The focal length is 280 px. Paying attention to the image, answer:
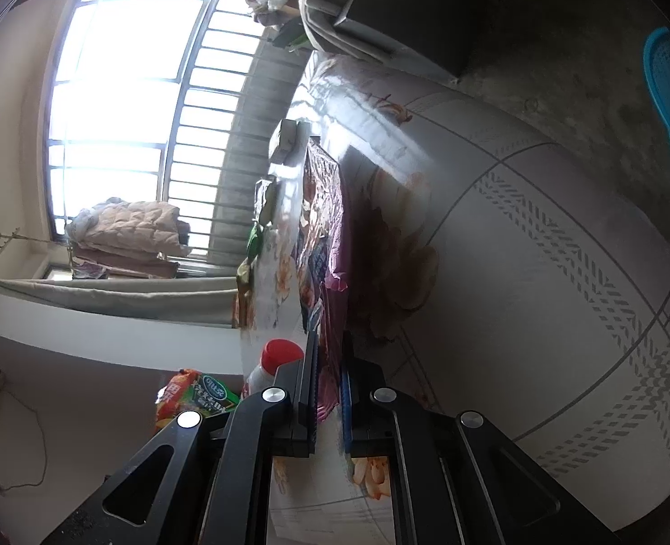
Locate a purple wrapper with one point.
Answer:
(329, 229)

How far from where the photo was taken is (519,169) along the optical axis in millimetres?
93

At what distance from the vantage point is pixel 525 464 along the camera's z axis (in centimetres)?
4.4

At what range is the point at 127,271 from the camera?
5.093 feet

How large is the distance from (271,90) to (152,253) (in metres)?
1.430

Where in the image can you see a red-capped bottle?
[277, 361]

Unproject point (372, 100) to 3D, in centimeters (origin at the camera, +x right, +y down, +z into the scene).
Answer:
(3.1, -14.2, 19.8)

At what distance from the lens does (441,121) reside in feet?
0.439

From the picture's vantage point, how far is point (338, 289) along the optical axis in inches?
4.24

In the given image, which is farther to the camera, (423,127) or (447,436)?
(423,127)

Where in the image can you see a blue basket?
(668,94)

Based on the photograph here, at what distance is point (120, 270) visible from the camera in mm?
1545

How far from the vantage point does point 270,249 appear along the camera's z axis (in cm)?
45.6

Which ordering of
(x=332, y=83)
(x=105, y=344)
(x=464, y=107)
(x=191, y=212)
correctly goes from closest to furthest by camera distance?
(x=464, y=107)
(x=332, y=83)
(x=105, y=344)
(x=191, y=212)

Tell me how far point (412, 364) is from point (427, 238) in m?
0.064

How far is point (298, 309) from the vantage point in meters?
0.300

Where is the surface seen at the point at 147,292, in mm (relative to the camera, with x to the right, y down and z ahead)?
(-1086, 113, 1346)

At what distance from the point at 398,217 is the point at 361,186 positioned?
5.7 cm

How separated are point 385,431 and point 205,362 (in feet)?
4.349
